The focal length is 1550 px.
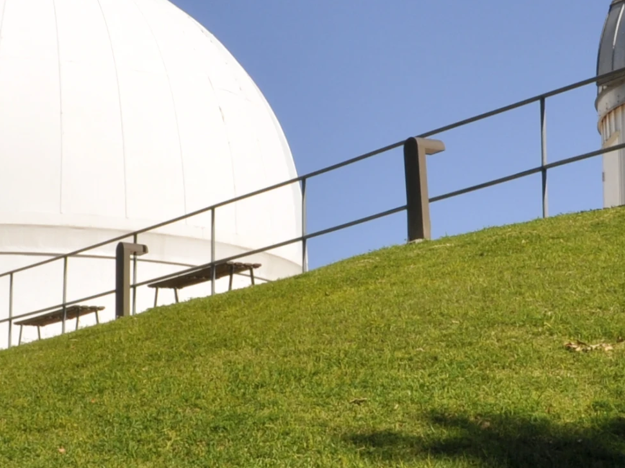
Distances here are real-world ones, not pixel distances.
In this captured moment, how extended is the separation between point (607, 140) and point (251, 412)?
46.5 feet

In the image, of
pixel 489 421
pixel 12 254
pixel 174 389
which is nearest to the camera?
pixel 489 421

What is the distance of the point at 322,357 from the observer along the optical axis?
1045 centimetres

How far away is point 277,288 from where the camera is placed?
45.9ft

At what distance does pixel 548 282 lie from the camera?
11.5 m

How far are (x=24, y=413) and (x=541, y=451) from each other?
414cm

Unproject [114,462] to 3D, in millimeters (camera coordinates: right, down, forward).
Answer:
(-1139, 1318, 8954)

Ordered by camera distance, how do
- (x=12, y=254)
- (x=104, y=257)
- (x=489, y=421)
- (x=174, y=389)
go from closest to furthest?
1. (x=489, y=421)
2. (x=174, y=389)
3. (x=104, y=257)
4. (x=12, y=254)

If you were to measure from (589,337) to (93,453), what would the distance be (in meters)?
3.23

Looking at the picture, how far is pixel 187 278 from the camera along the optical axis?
20.8 meters

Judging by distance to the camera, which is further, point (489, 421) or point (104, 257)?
point (104, 257)

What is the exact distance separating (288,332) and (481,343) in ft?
5.96

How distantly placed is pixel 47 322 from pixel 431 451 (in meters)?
15.1

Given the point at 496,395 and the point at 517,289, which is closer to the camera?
the point at 496,395

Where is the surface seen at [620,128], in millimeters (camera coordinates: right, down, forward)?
(4408, -1514, 22240)

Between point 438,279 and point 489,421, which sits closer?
point 489,421

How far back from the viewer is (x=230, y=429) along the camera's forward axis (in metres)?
9.21

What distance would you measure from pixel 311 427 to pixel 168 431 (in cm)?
98

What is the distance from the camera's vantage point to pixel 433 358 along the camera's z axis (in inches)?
393

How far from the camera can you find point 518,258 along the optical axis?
490 inches

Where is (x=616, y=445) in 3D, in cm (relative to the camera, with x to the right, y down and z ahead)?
(155, 108, 797)

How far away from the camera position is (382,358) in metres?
10.1

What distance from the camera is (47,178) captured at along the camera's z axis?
85.2 ft
